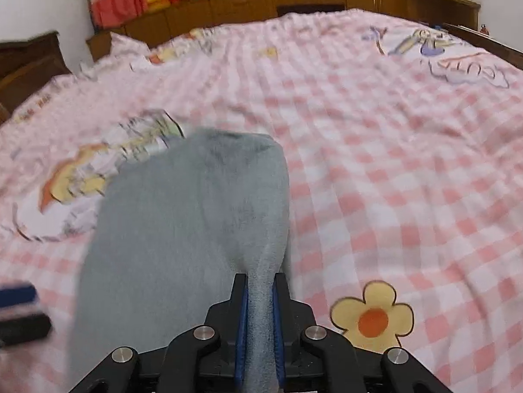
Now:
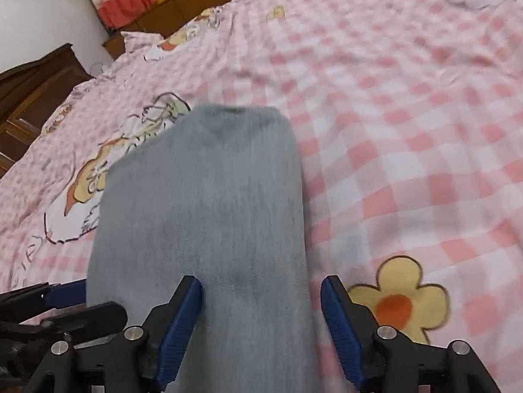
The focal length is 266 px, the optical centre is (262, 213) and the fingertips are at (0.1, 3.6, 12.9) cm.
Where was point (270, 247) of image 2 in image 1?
[264, 264]
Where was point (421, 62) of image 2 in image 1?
[399, 127]
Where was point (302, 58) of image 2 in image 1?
[295, 105]
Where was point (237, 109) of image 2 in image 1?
[236, 134]
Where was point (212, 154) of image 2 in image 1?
[212, 175]
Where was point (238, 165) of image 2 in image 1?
[237, 188]
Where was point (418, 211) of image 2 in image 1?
[391, 251]
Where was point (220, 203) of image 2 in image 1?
[219, 223]
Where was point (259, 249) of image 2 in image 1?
[254, 266]
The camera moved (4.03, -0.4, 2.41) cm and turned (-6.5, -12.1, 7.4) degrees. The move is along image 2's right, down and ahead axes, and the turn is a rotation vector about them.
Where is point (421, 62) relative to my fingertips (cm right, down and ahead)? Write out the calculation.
Match in image 1: (399, 127)
Lens distortion: too large to triangulate
Estimated depth ≈ 19.8 cm
Right of the camera ≈ 15.9 cm
Down from the camera ≈ -15.0 cm
Offset = (right, down, depth) - fingertips = (15.9, -15.0, 19.8) - (0.1, 3.6, 12.9) = (15.8, -18.6, 6.9) cm
Between the fingers? no
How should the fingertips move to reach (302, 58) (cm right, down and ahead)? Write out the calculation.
Match in image 1: (295, 105)
Lens distortion: too large to triangulate
Estimated depth ≈ 26.5 cm
Right of the camera ≈ 4.6 cm
Down from the camera ≈ -17.7 cm
Offset = (right, down, depth) - fingertips = (4.6, -17.7, 26.5) - (0.1, 3.6, 12.9) = (4.5, -21.3, 13.6) cm
Between the fingers? no
